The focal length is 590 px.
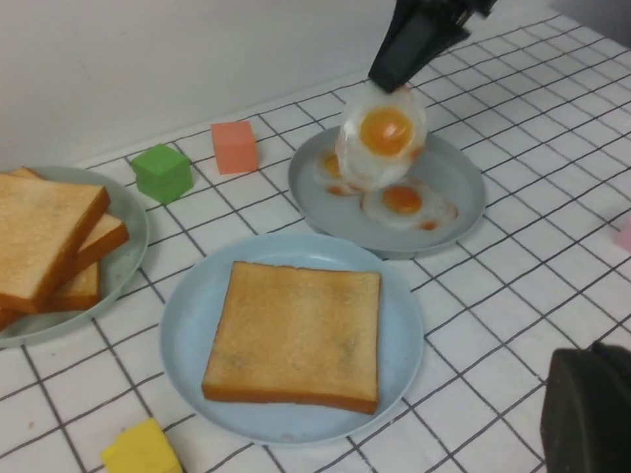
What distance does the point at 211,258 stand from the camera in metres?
0.489

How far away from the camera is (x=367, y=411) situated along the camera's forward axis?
0.405 metres

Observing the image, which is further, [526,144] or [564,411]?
[526,144]

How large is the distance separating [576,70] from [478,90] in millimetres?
177

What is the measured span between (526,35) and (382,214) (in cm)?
52.2

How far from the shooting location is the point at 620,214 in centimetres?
60.1

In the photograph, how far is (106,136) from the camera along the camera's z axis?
0.594m

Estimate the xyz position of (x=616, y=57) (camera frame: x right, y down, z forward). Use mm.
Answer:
(455, -272, 876)

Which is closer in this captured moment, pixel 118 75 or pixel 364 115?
pixel 364 115

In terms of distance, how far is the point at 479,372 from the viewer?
0.447m

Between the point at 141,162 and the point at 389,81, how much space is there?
23.9 centimetres

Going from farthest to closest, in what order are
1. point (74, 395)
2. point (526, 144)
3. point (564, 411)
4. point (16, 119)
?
1. point (526, 144)
2. point (16, 119)
3. point (74, 395)
4. point (564, 411)

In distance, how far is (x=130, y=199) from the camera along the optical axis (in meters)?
0.528

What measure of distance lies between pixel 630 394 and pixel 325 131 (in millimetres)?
546

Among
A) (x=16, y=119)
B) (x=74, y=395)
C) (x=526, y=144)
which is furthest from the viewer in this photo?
(x=526, y=144)

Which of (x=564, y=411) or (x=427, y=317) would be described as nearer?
(x=564, y=411)

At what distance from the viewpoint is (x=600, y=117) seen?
2.434ft

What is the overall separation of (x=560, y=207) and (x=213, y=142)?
0.360 metres

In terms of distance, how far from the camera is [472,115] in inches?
28.47

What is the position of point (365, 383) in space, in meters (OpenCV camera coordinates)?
(0.034, 0.101, 0.405)

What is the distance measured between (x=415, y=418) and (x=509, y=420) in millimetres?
69

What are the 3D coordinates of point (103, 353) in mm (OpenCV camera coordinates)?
(-151, 83, 437)

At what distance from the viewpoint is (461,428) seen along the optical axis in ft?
1.347
